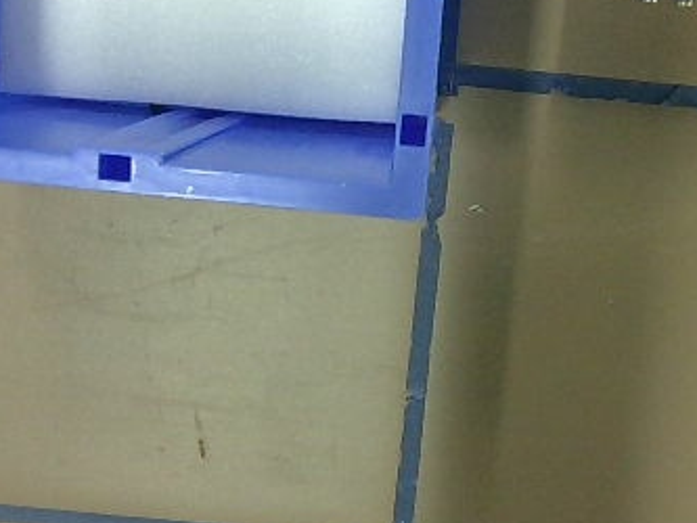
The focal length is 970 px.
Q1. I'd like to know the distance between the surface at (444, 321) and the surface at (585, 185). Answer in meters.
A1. Roughly 0.093 meters.

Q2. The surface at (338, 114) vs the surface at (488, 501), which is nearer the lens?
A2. Closer: the surface at (338, 114)

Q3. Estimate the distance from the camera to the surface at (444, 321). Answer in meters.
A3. That's 0.464 meters.

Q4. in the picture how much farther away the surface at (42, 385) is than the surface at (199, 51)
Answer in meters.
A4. The surface at (42, 385) sits 0.085 meters further back.

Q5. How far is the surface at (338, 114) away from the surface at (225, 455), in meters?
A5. Estimated: 0.187 meters.

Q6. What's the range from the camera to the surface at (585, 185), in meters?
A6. The depth is 0.441 meters.

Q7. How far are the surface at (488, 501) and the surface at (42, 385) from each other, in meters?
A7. Close to 0.226 meters.

